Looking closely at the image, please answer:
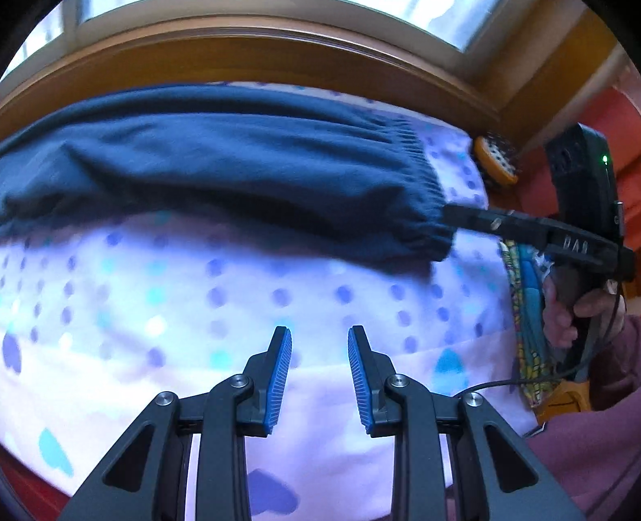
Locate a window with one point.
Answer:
(259, 6)

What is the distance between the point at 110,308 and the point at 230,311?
85 mm

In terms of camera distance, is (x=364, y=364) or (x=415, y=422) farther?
(x=364, y=364)

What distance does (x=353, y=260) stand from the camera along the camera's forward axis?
182mm

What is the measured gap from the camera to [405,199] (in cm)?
16.6

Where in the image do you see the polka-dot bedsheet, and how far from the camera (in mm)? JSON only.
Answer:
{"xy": [190, 311], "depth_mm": 136}

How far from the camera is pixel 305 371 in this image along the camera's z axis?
5.74 inches

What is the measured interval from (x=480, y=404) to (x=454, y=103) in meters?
0.39

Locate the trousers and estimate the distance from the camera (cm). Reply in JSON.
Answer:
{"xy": [206, 167], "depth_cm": 13.3}

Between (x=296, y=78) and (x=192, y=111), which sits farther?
(x=296, y=78)

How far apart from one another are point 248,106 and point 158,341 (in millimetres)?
193

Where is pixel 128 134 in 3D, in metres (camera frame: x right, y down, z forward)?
(-0.141, -0.094, 0.126)

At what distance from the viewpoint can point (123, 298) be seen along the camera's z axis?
122mm

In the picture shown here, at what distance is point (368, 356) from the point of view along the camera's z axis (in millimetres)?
92

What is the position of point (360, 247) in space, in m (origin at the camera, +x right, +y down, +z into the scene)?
(0.029, -0.010, 0.182)

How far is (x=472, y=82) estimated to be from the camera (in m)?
0.27

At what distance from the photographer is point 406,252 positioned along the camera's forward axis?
184 mm

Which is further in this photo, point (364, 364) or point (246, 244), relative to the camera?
point (246, 244)

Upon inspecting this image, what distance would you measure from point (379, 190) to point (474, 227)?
88 millimetres

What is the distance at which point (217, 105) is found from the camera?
0.17 m
